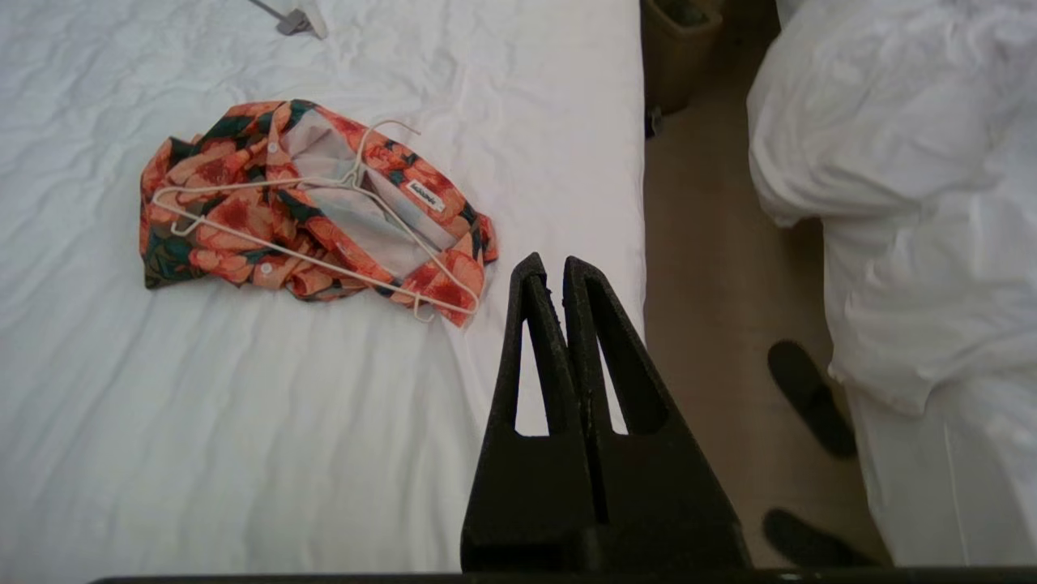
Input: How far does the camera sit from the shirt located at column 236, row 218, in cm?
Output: 59 centimetres
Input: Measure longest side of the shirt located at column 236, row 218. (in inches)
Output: 17 inches
